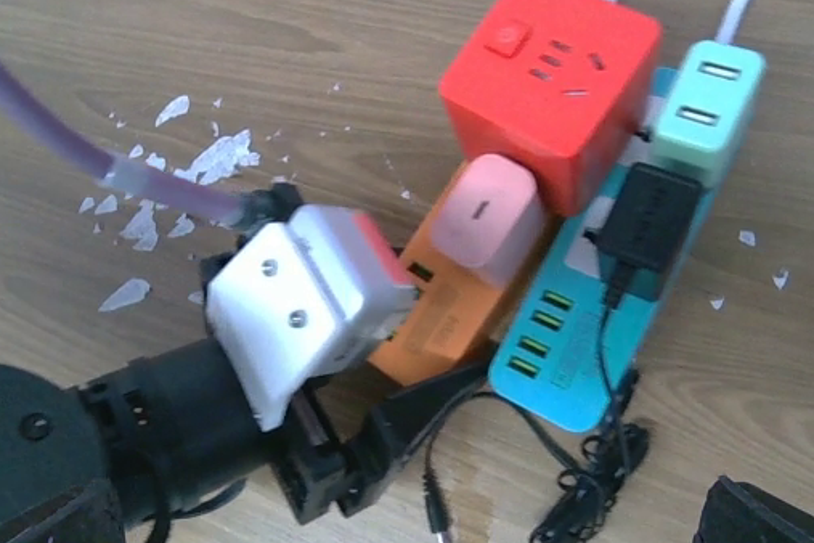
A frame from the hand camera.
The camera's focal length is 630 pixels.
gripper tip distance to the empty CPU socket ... not in frame
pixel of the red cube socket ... column 551, row 76
